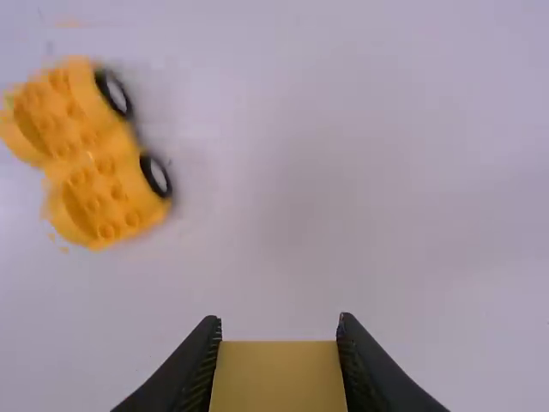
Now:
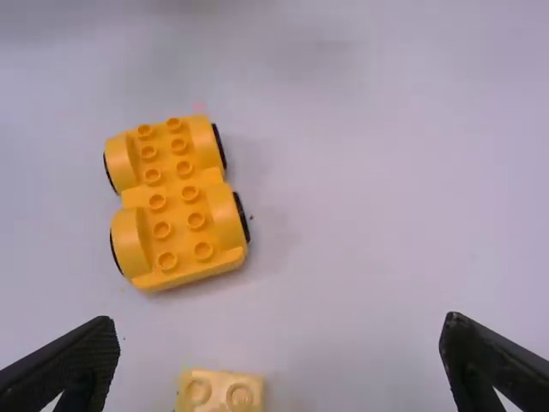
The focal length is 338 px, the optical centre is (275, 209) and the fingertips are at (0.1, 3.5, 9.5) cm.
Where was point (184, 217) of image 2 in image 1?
[106, 189]
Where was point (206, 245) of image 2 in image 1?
[132, 213]
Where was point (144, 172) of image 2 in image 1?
[52, 147]
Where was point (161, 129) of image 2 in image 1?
[47, 93]
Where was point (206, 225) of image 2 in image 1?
[126, 196]
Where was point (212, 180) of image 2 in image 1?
[119, 146]
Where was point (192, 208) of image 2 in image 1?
[110, 179]
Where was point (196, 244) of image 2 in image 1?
[125, 214]
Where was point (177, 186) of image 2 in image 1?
[89, 157]
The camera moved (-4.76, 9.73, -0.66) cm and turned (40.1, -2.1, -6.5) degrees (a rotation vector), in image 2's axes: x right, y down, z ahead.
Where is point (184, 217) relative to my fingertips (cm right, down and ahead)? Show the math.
Same point in image 1: (106, 189)
Lens distortion: small
Corrected for the turn = (106, 189) rotated by (-40.1, 2.1, 6.5) degrees = (76, 432)
Disparity in y = 432 - 217 = 215 px
Pixels from centre = 432 - 209 = 223 px
Depth = (focal length × move down - pixels from centre × move ahead) / disparity = (338 × 9.73 - 223 × (-0.66)) / 215 = (3288.74 - (-147.18)) / 215 = 3435.92 / 215 = 16.0 cm
Right of the camera = (x - centre x) × depth / focal length = (184 - 275) × 16.0 / 338 = -4.3 cm
Down from the camera = (y - centre y) × depth / focal length = (217 - 209) × 16.0 / 338 = 0.4 cm
Offset = (right, down, depth) - fingertips = (-4.3, 0.4, 16.0) - (0.1, 3.5, 9.5) = (-4.4, -3.1, 6.5) cm
Between the fingers? no
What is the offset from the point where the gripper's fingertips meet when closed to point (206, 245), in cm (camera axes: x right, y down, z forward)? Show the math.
Same point in image 1: (132, 213)
Lens distortion: small
Corrected for the turn = (132, 213) rotated by (-40.1, 2.1, 6.5) degrees = (92, 473)
Disparity in y = 473 - 245 = 228 px
Pixels from centre = 473 - 209 = 264 px
Depth = (focal length × move down - pixels from centre × move ahead) / disparity = (338 × 9.73 - 264 × (-0.66)) / 228 = (3288.74 - (-174.24)) / 228 = 3462.98 / 228 = 15.2 cm
Right of the camera = (x - centre x) × depth / focal length = (206 - 275) × 15.2 / 338 = -3.1 cm
Down from the camera = (y - centre y) × depth / focal length = (245 - 209) × 15.2 / 338 = 1.6 cm
Offset = (right, down, depth) - fingertips = (-3.1, 1.6, 15.2) - (0.1, 3.5, 9.5) = (-3.2, -1.9, 5.7) cm
Between the fingers? no
